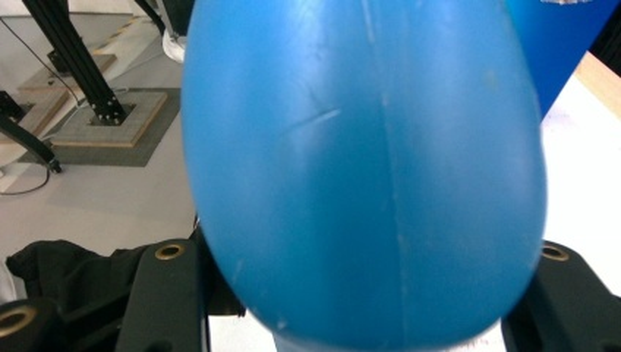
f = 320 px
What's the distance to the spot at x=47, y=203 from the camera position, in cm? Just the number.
123.5
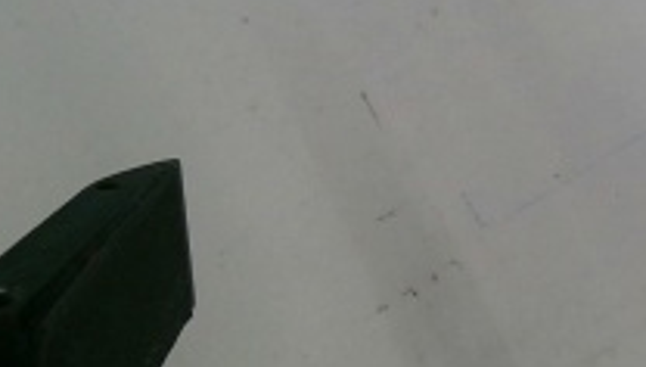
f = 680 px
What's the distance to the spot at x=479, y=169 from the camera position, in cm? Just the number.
23.5
